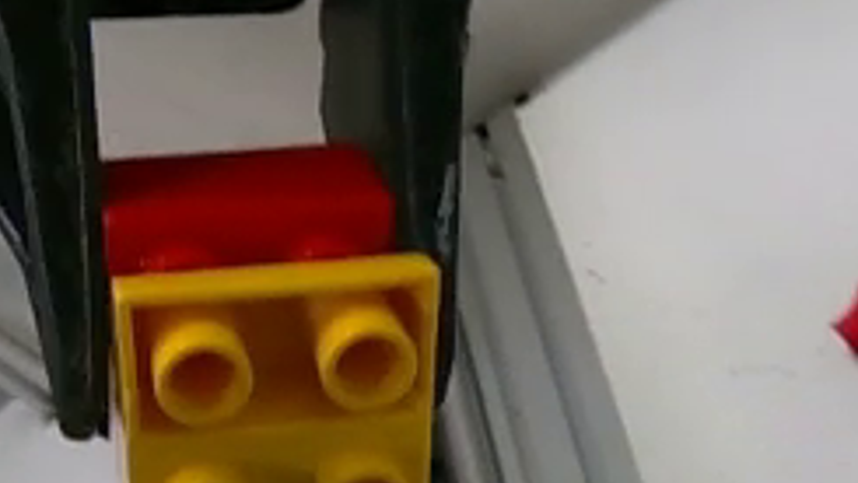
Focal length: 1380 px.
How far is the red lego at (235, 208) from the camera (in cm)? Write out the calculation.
True span ≈ 3.1 cm
Edges: (107, 219), (390, 197)
Span in the image = √((390 - 107)² + (219 - 197)²) = 284 px
Distance = focal length × true span / span in the image = 1380 × 3.1 / 284 = 15.1 cm
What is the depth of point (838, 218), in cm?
59.0
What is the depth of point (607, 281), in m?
0.669
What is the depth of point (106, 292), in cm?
15.0
